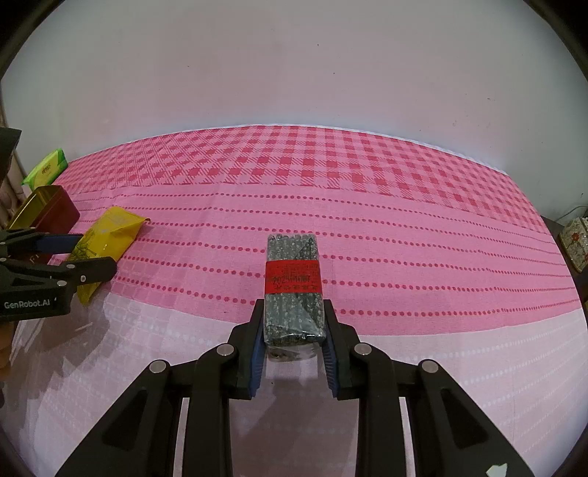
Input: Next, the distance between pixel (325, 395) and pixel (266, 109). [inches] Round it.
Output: roughly 14in
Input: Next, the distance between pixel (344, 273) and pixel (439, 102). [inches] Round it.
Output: roughly 13in
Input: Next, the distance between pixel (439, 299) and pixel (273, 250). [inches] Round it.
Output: roughly 5in
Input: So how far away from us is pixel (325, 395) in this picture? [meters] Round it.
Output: roughly 0.10m
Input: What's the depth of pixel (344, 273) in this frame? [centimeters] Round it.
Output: roughly 15cm
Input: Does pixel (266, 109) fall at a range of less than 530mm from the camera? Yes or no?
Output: yes
